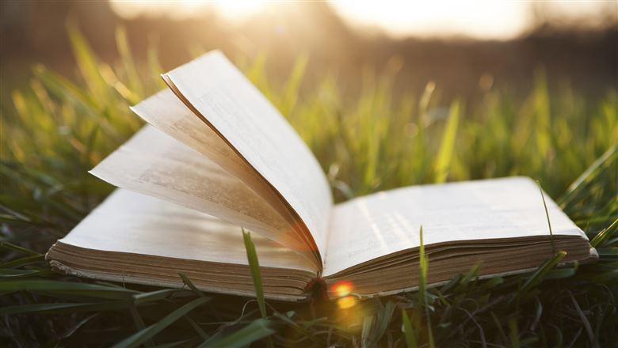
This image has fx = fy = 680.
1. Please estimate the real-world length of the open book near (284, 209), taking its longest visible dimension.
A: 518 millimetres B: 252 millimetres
B
